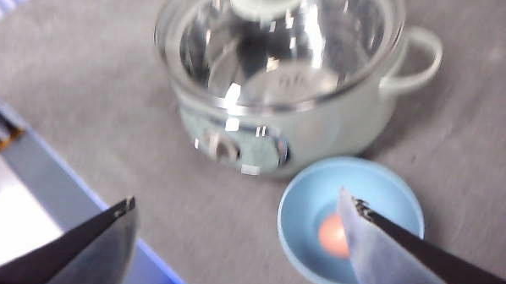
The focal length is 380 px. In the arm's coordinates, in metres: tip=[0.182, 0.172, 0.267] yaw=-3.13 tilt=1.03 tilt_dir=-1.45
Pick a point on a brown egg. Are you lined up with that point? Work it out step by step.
Brown egg: pixel (332, 237)
Going straight down, the gripper lands: below the image
Gap right in the image ≈ 0.047 m
Gap up in the image ≈ 0.075 m
Image right, in the arm's axes = (cos(yaw), sin(yaw)) = (cos(-3.13), sin(-3.13)) = (-1.000, -0.012)
Image up, in the arm's axes = (-sin(yaw), cos(yaw)) = (0.012, -1.000)
Move = gap right · image right + gap up · image up = 0.047 · (-1.000, -0.012) + 0.075 · (0.012, -1.000) = (-0.046, -0.076) m
Target = tip + move = (0.182, 0.172) + (-0.046, -0.076) = (0.136, 0.096) m
Distance to move = √((-0.046)² + (-0.076)²) = 0.089 m
Lined up (within 0.02 m)? 0.089 ≥ 0.02, so no
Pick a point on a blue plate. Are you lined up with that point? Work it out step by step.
Blue plate: pixel (309, 198)
Going straight down, the gripper lands: below the image
Gap right in the image ≈ 0.031 m
Gap up in the image ≈ 0.121 m
Image right, in the arm's axes = (cos(yaw), sin(yaw)) = (cos(-3.13), sin(-3.13)) = (-1.000, -0.012)
Image up, in the arm's axes = (-sin(yaw), cos(yaw)) = (0.012, -1.000)
Move = gap right · image right + gap up · image up = 0.031 · (-1.000, -0.012) + 0.121 · (0.012, -1.000) = (-0.030, -0.121) m
Target = tip + move = (0.182, 0.172) + (-0.030, -0.121) = (0.152, 0.051) m
Distance to move = √((-0.030)² + (-0.121)²) = 0.125 m
Lined up (within 0.02 m)? 0.125 ≥ 0.02, so no
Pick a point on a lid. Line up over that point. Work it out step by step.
Lid: pixel (332, 32)
Going straight down, the gripper lands: below the image
Gap right in the image ≈ 0.076 m
Gap up in the image ≈ 0.302 m
Image right, in the arm's axes = (cos(yaw), sin(yaw)) = (cos(-3.13), sin(-3.13)) = (-1.000, -0.012)
Image up, in the arm's axes = (-sin(yaw), cos(yaw)) = (0.012, -1.000)
Move = gap right · image right + gap up · image up = 0.076 · (-1.000, -0.012) + 0.302 · (0.012, -1.000) = (-0.072, -0.303) m
Target = tip + move = (0.182, 0.172) + (-0.072, -0.303) = (0.110, -0.131) m
Distance to move = √((-0.072)² + (-0.303)²) = 0.311 m
Lined up before moving (within 0.02 m)? 0.311 ≥ 0.02, so no
